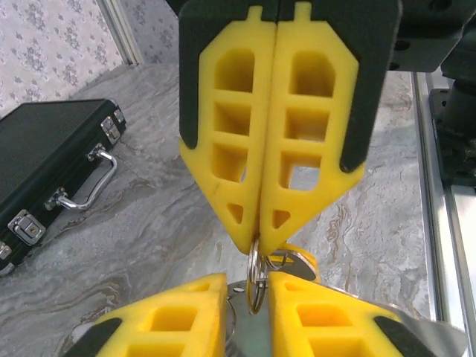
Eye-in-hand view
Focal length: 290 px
- axial distance tip to the black case at (x=48, y=137): 33.1 cm
- the black case at (x=48, y=137) side-to-side offset: Left: 28.5 cm
